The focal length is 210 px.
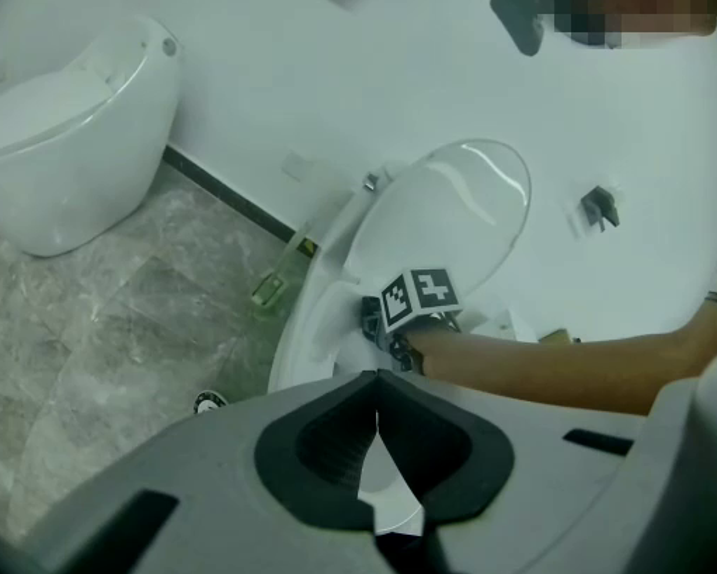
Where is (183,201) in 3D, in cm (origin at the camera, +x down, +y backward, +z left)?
(-33.6, -69.9, 73.2)

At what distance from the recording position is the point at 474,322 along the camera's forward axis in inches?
45.15

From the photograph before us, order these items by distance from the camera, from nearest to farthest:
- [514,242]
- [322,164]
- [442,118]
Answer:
1. [514,242]
2. [442,118]
3. [322,164]

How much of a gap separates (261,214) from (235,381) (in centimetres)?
65.4

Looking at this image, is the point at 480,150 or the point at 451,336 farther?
the point at 480,150

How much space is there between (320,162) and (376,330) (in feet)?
2.00

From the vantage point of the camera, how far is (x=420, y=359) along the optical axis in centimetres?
26.4

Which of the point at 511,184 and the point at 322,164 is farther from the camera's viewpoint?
the point at 322,164

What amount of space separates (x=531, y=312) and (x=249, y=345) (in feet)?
4.61

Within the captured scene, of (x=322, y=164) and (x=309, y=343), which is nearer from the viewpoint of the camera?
(x=309, y=343)

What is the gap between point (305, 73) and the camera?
1.483 feet

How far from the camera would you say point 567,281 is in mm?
825

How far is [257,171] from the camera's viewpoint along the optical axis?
71.2cm

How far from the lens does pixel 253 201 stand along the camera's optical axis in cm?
80.6

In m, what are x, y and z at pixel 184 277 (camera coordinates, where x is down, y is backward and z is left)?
(-0.021, -0.602, 0.579)

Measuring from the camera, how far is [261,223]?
2.874 ft

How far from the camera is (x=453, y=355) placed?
220 mm

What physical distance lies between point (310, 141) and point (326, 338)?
25.04 inches

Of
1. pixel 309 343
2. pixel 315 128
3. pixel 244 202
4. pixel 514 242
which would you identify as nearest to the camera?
pixel 309 343

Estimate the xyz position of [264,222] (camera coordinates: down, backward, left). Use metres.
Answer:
(-0.278, -0.868, 0.416)

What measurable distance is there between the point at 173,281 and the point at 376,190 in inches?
27.04

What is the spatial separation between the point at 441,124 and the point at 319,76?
1.323 feet

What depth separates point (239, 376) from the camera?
579 millimetres
